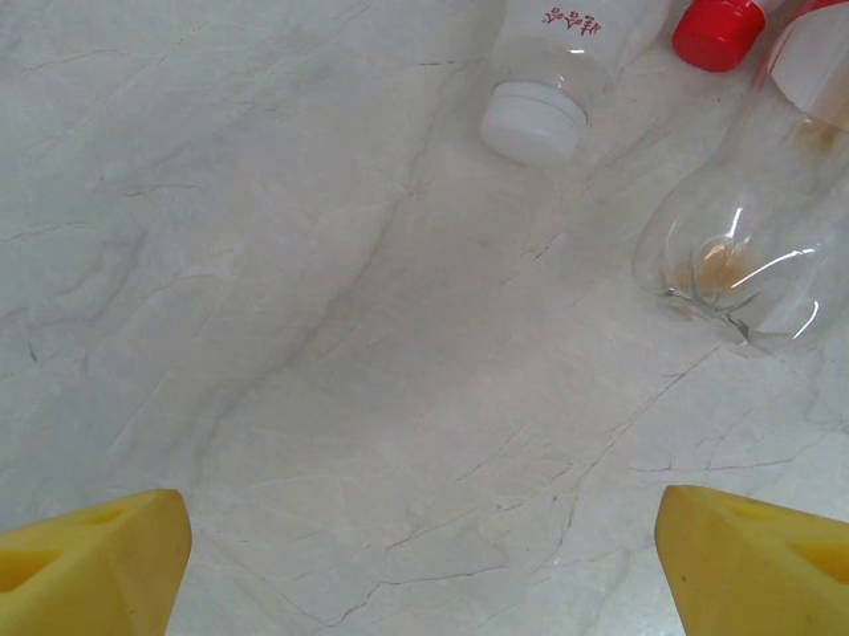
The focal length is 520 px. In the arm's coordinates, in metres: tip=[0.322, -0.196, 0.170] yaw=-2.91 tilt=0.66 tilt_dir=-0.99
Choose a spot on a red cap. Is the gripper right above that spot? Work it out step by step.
Red cap: at (717, 33)
Where the gripper would land: (503, 446)
Gap right in the picture: about 0.093 m
Gap up in the picture: about 0.163 m
Picture right, in the arm's axes = (cos(yaw), sin(yaw)) = (cos(-2.91), sin(-2.91)) = (-0.973, -0.230)
Picture up, in the arm's axes = (-sin(yaw), cos(yaw)) = (0.230, -0.973)
Move = gap right * picture right + gap up * picture up = 0.093 * (-0.973, -0.230) + 0.163 * (0.230, -0.973) = (-0.053, -0.180) m
Goal = tip + move = (0.322, -0.196) + (-0.053, -0.180) = (0.269, -0.376) m
Length of the move = sqrt((-0.053)^2 + (-0.180)^2) = 0.188 m
Lined up (within 0.02 m)? 0.188 >= 0.02, so no
